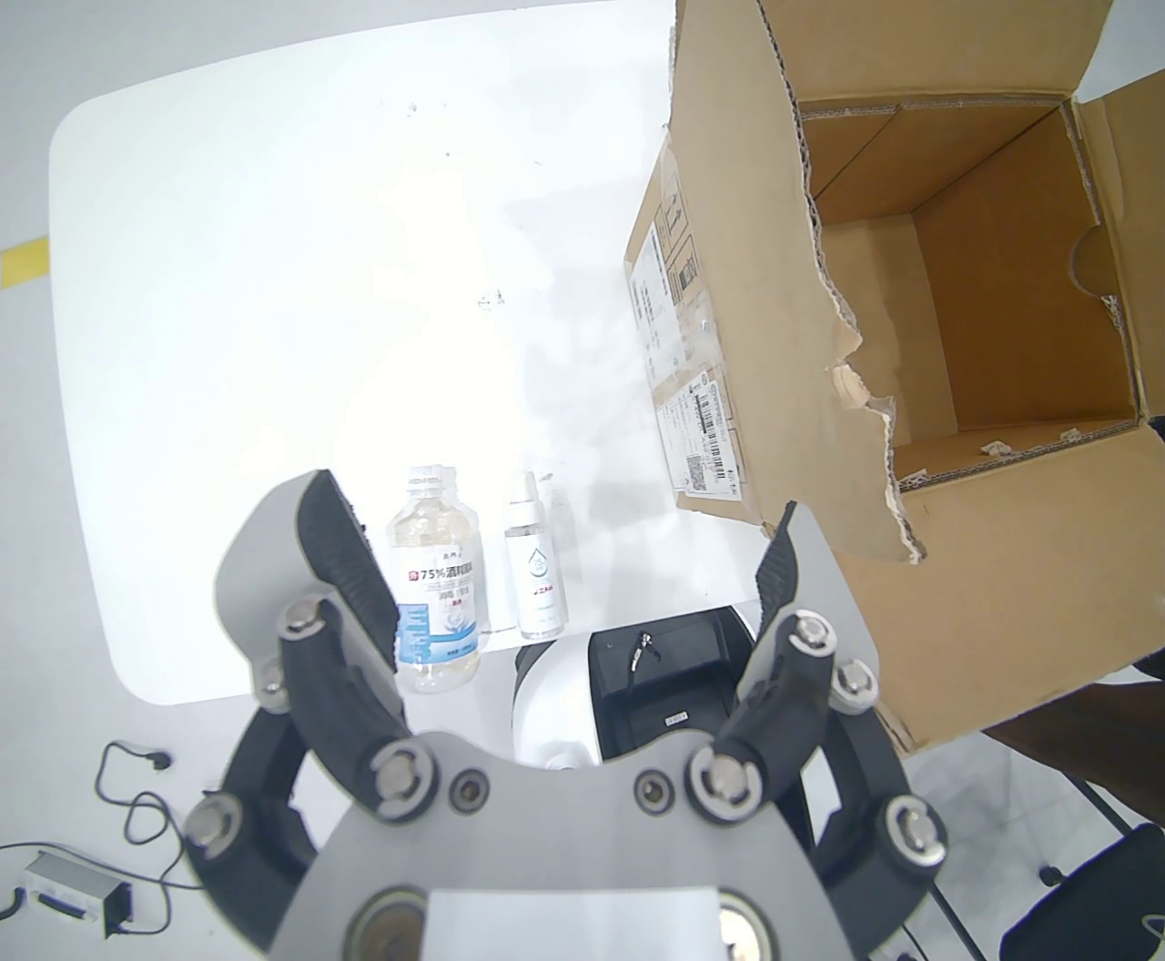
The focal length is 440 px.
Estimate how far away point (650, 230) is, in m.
0.298
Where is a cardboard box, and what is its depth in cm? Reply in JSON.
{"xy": [907, 265], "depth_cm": 40.4}
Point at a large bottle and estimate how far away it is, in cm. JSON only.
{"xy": [430, 535], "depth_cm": 34.2}
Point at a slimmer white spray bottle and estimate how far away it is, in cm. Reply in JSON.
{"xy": [535, 579], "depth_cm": 36.0}
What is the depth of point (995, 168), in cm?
31.2
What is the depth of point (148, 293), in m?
0.372
